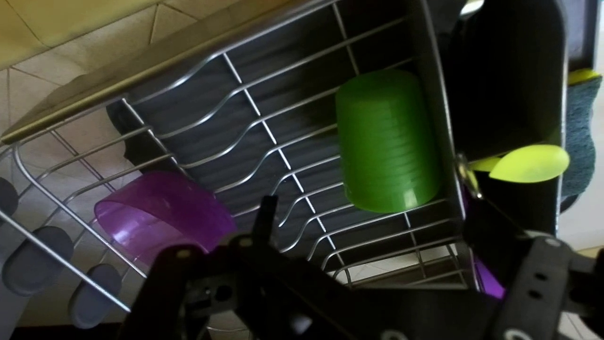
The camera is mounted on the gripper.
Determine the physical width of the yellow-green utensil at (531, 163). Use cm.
1.8 centimeters
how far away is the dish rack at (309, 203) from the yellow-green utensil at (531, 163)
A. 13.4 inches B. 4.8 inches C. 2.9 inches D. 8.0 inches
D. 8.0 inches
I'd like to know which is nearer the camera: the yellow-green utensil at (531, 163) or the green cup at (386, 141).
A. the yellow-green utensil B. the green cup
A. the yellow-green utensil
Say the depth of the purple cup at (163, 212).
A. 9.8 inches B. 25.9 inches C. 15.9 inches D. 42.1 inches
A. 9.8 inches
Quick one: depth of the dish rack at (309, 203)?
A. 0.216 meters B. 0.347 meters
B. 0.347 meters
